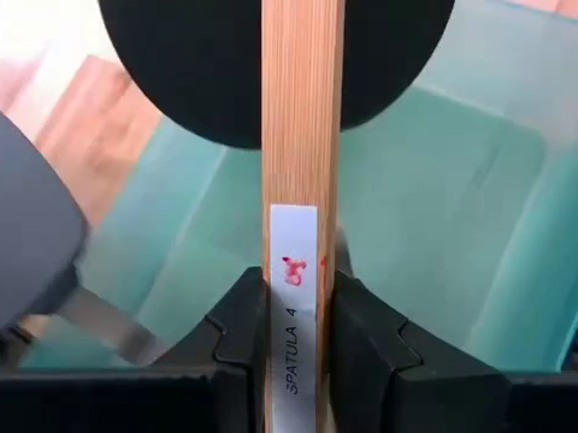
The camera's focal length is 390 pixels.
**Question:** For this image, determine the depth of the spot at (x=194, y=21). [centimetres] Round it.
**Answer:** 15 cm or so.

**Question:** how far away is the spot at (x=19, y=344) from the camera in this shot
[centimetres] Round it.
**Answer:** Somewhere near 22 cm.

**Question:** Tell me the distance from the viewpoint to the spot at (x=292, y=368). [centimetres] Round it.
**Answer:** Roughly 9 cm.

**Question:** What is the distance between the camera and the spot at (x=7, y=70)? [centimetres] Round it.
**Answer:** 27 cm.

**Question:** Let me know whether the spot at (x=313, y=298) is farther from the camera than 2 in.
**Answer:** yes

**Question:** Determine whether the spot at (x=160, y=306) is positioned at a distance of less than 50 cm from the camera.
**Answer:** yes

